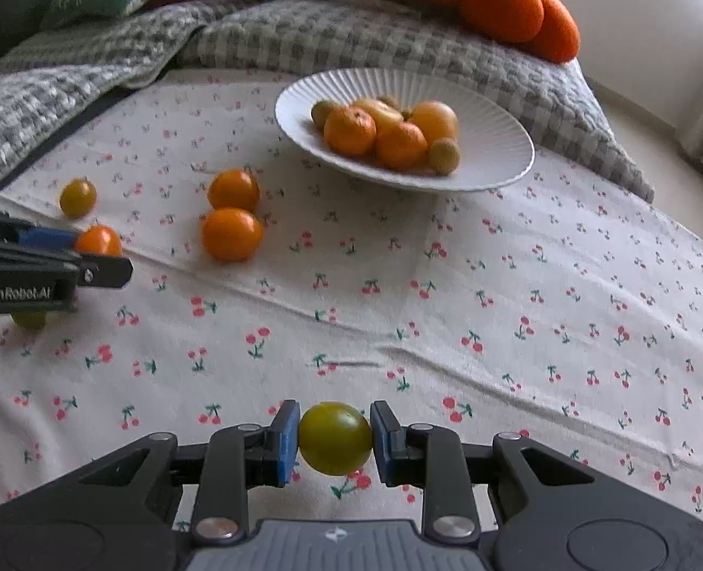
**Question:** Is it the spot at pixel (x=60, y=332) or the spot at pixel (x=623, y=58) that's closer to the camera?
**Answer:** Closer: the spot at pixel (x=60, y=332)

**Question:** Is the spot at pixel (x=77, y=253) farther from the camera than the spot at pixel (x=653, y=339)? Answer yes or no.
**Answer:** No.

**Question:** How far is the spot at pixel (x=466, y=197) from where the picture was taken?
**Answer:** Depth: 31cm.

**Question:** what depth is the spot at pixel (x=16, y=192) at
**Answer:** Close to 28cm.

**Question:** Depth estimate for the spot at pixel (x=153, y=229), please.
**Answer:** I'd estimate 26cm.

**Question:** Tell me how far it is between the spot at pixel (x=623, y=58) and the spot at pixel (x=653, y=339).
**Answer:** Roughly 230cm.

